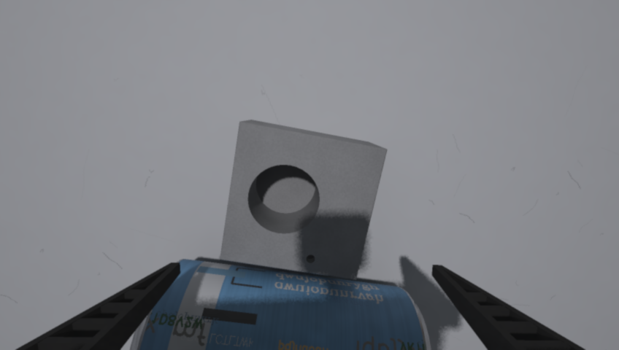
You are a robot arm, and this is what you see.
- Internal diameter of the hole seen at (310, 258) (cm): 0.4 cm
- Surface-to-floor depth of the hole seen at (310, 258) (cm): 0.4 cm
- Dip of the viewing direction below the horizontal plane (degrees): 78 deg
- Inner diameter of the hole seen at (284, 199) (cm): 3.1 cm
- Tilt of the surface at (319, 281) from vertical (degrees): 9 deg
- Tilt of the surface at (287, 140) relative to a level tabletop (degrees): 0 deg
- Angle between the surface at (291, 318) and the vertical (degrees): 34 deg
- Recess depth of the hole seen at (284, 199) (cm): 2.8 cm
